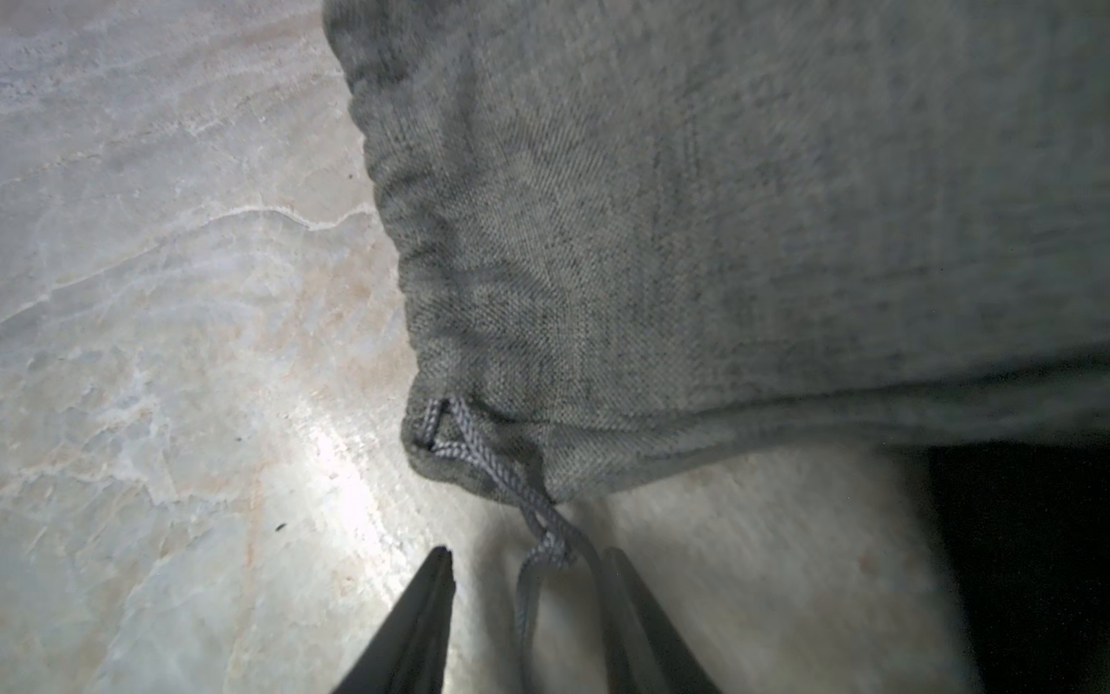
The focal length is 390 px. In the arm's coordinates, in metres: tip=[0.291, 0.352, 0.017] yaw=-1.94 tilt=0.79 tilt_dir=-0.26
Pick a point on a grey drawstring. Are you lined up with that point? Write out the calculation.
Grey drawstring: at (561, 538)
Where the gripper would land if lowered straight down: (533, 567)
Gap right in the image: about 0.007 m
Gap up in the image: about 0.007 m
Image right, in the arm's axes = (cos(yaw), sin(yaw)) = (cos(-1.94), sin(-1.94)) = (-0.361, -0.933)
Image up, in the arm's axes = (-sin(yaw), cos(yaw)) = (0.933, -0.361)
Move = gap right * image right + gap up * image up = 0.007 * (-0.361, -0.933) + 0.007 * (0.933, -0.361) = (0.004, -0.009) m
New position = tip + move = (0.291, 0.352) + (0.004, -0.009) = (0.295, 0.343) m
Length of the move = sqrt(0.004^2 + (-0.009)^2) = 0.010 m
Lined up (within 0.02 m)? 0.010 < 0.02, so yes
